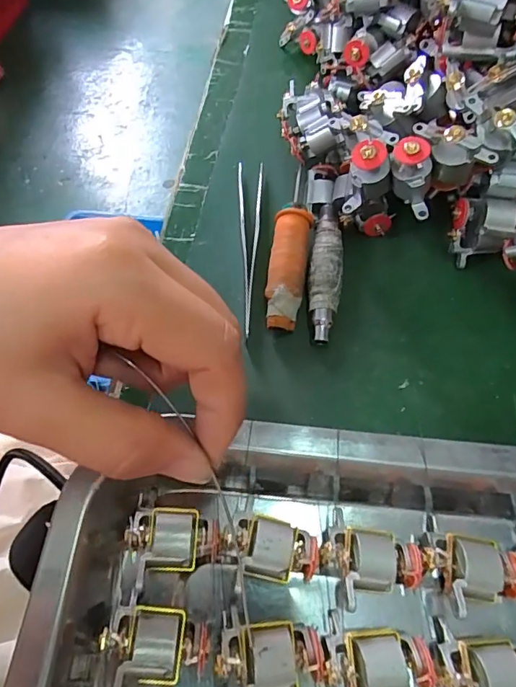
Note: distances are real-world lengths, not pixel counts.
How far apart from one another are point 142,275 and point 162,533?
0.10 metres

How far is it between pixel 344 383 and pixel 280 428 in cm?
4.3

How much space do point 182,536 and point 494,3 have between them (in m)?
0.22

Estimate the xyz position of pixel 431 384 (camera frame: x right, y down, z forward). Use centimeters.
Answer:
(7.5, 1.7, 22.0)

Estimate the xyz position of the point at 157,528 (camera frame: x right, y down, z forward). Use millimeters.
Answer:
(-36, 64, 179)

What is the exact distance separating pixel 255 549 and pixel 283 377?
74mm

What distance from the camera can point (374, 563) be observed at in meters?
0.18

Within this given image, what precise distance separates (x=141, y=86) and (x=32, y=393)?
1.63 meters

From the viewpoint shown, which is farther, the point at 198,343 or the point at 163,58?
the point at 163,58

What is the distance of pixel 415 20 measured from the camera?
237 millimetres

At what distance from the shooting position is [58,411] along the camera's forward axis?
130mm

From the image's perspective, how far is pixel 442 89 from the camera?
0.20 metres

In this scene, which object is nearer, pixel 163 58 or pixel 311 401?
pixel 311 401

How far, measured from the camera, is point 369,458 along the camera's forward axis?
0.620 ft

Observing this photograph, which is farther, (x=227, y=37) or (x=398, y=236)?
(x=227, y=37)

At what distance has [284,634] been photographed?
0.17m

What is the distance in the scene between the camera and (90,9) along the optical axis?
1.89m

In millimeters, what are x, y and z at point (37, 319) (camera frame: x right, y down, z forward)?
(-55, -6, 119)

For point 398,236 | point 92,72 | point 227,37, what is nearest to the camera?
point 398,236

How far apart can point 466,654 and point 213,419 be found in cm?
11.0

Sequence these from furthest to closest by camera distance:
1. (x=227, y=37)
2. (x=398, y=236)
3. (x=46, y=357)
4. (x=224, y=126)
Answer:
(x=227, y=37)
(x=224, y=126)
(x=398, y=236)
(x=46, y=357)

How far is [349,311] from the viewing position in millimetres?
231

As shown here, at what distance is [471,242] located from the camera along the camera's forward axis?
0.760 feet
